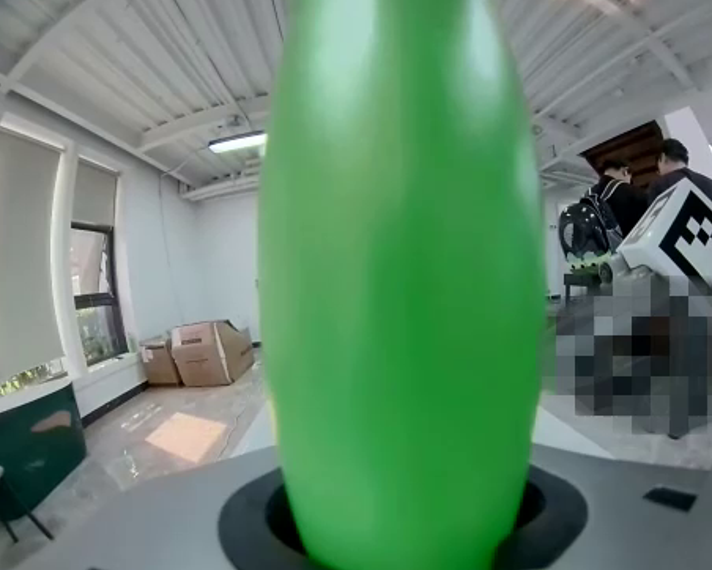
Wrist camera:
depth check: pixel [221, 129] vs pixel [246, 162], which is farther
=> The farther one is pixel [246, 162].
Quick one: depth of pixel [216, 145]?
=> Depth: 7.5 ft.
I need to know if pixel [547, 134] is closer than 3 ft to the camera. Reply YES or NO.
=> NO.
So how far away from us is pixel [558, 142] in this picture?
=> Roughly 7.4 ft.
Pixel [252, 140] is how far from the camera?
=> Depth: 7.6 ft.
